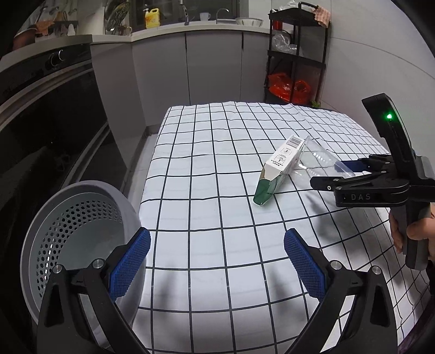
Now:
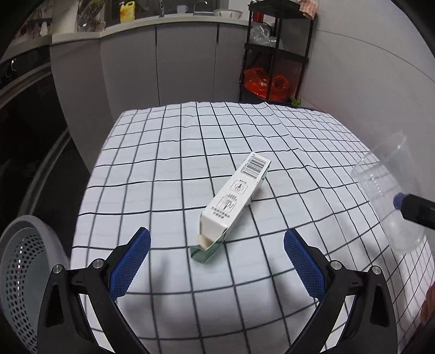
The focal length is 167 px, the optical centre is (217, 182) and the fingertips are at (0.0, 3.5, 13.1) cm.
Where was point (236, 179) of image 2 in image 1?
[283, 147]
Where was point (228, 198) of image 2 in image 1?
[280, 156]
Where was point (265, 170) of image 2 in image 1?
[299, 144]
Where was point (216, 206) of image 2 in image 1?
[274, 159]
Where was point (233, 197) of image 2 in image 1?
[284, 156]
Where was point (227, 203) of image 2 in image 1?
[280, 159]
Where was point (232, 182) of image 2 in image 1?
[281, 148]
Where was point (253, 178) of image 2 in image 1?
[294, 148]
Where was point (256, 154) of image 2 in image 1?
[292, 135]
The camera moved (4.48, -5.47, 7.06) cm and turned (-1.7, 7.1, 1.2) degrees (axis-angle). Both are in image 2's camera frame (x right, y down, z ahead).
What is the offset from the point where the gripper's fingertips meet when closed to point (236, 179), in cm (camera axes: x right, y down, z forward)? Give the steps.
Same point in image 1: (283, 147)
Lens distortion: too large to triangulate
Estimated depth ≈ 15.7 cm
Right of the camera = (x - centre x) × depth / focal length = (236 - 217) × 15.7 / 167 = 1.8 cm
Down from the camera = (y - centre y) × depth / focal length = (179 - 182) × 15.7 / 167 = -0.3 cm
From the fingertips = (right, down, depth) - fingertips = (1.8, -0.3, 15.7) - (0.0, 3.5, 13.1) = (1.8, -3.8, 2.6) cm
Would the fingertips close on that exact spot? no
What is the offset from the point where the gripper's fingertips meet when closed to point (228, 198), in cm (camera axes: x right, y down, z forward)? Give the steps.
Same point in image 1: (280, 156)
Lens distortion: small
Corrected for the turn = (280, 156) rotated by (1.7, -7.1, -1.2) degrees = (257, 151)
Parallax in y = 151 - 198 = -47 px
Pixels from centre = 151 - 182 = -31 px
Depth = (focal length × move down - pixels from centre × move ahead) / parallax = (167 × (-5.47) - (-31) × 7.06) / (-47) = (-913.49 - (-218.86)) / (-47) = -694.63 / (-47) = 14.8 cm
Right of the camera = (x - centre x) × depth / focal length = (228 - 217) × 14.8 / 167 = 1.0 cm
Down from the camera = (y - centre y) × depth / focal length = (198 - 182) × 14.8 / 167 = 1.4 cm
From the fingertips = (right, down, depth) - fingertips = (1.0, 1.4, 14.8) - (0.0, 3.5, 13.1) = (1.0, -2.1, 1.7) cm
Would the fingertips close on that exact spot? no
